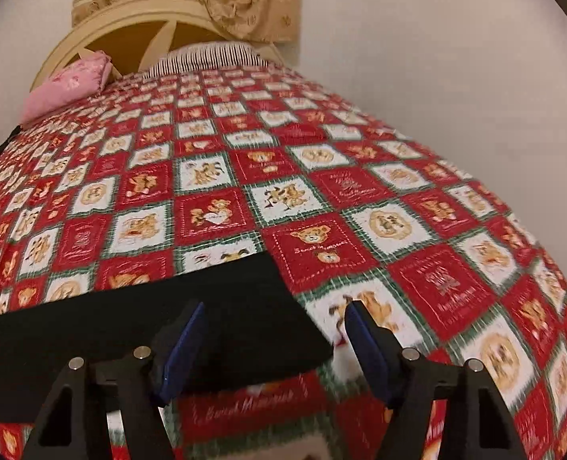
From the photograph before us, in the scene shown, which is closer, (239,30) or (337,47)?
(239,30)

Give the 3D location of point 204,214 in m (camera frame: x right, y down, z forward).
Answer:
(-0.095, -0.019, 0.284)

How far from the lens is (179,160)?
367mm

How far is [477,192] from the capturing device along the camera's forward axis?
0.34 m

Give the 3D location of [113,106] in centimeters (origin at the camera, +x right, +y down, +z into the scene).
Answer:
(-58.8, -44.4, 62.2)

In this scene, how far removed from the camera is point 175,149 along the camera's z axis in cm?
39.3

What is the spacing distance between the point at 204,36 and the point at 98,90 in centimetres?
70.1

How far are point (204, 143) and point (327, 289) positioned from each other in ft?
1.13

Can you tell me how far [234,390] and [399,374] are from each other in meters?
0.11

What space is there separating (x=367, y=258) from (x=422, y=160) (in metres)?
0.31

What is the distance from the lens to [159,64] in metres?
0.92

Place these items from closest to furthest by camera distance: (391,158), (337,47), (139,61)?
(391,158)
(139,61)
(337,47)

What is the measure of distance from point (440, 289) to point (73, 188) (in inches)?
21.52

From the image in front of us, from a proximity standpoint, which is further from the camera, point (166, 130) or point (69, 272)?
point (166, 130)

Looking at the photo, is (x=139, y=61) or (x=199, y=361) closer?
(x=199, y=361)

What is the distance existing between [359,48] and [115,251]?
6.399 ft

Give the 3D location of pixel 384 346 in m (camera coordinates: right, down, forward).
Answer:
(0.039, 0.044, 0.080)

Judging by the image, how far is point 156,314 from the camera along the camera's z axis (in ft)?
0.57

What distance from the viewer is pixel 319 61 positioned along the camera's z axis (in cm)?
145.0

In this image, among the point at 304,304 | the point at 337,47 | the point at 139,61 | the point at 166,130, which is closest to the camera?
the point at 304,304

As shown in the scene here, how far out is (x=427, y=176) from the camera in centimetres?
35.7

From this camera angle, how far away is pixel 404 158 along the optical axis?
16.02 inches

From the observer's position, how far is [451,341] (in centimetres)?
14.2
